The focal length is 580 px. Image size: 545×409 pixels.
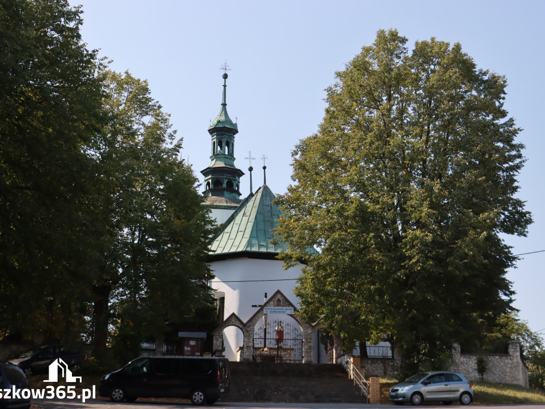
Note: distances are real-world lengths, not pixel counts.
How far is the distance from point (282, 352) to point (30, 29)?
2096 centimetres

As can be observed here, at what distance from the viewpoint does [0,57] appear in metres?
12.9

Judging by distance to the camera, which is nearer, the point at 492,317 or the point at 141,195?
the point at 141,195

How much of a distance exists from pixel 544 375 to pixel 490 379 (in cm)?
1986

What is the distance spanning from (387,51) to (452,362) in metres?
16.5

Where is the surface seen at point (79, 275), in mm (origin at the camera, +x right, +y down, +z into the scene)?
(-5277, 1942, 15807)

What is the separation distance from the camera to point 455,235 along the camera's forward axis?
69.8 ft

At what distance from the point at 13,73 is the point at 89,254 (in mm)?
4880

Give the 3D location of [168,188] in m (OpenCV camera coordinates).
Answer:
(-4.64, -0.71, 25.72)

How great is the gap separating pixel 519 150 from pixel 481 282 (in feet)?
21.7

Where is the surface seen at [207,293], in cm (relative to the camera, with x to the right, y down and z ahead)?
(-342, 470, 3055)

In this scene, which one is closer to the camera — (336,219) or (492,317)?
(336,219)

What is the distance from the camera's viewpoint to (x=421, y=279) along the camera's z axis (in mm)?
21233

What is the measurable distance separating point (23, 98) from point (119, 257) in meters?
9.47

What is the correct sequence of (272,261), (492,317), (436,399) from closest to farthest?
(436,399)
(492,317)
(272,261)

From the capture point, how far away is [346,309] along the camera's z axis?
22.5 metres

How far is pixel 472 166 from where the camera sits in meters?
23.2

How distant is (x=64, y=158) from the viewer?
1442 cm

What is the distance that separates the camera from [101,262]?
21983mm

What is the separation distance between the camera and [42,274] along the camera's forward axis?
14.8m

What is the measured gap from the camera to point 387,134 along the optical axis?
2431 centimetres

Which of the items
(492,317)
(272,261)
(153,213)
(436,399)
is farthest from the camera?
(272,261)
